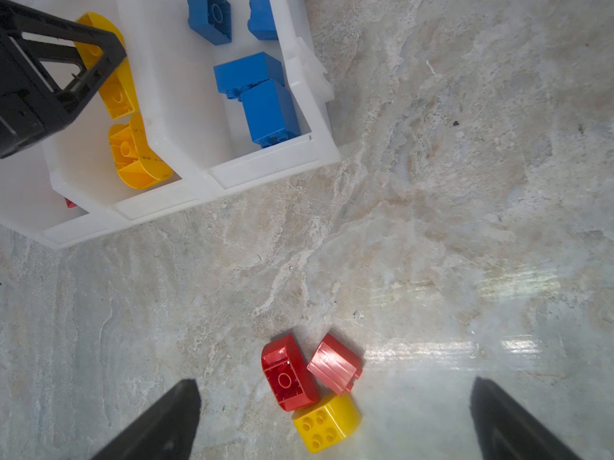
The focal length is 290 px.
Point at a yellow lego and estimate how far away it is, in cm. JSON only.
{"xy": [327, 421], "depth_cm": 25.7}
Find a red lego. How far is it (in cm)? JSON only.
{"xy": [292, 384], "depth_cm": 26.3}
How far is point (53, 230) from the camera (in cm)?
31.8
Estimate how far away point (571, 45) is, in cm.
19.5
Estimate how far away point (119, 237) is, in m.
0.35
